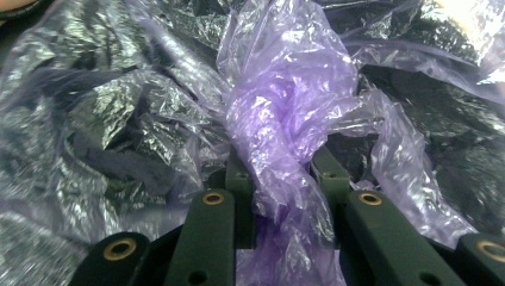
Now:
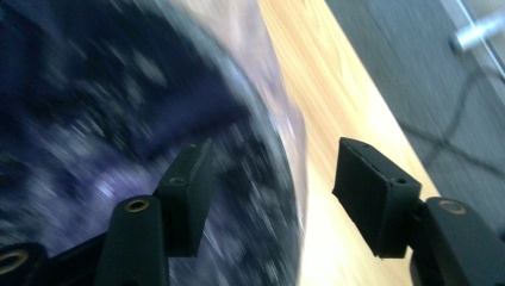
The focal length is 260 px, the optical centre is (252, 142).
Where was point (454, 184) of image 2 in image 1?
out of view
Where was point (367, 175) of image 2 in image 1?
on the gripper
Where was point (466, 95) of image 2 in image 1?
out of view
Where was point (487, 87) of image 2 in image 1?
out of view
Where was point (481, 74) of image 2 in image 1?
out of view
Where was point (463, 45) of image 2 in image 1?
out of view
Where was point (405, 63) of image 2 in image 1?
out of view
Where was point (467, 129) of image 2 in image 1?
out of view
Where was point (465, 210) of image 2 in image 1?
on the gripper
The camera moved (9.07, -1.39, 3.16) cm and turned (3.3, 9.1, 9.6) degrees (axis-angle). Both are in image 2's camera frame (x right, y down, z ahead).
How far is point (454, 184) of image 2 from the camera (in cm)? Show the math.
In image 1: out of view, so can't triangulate
Depth: about 119.0 cm
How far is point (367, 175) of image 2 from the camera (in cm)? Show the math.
In image 1: it moves with the camera, so can't triangulate
Depth: about 8.1 cm
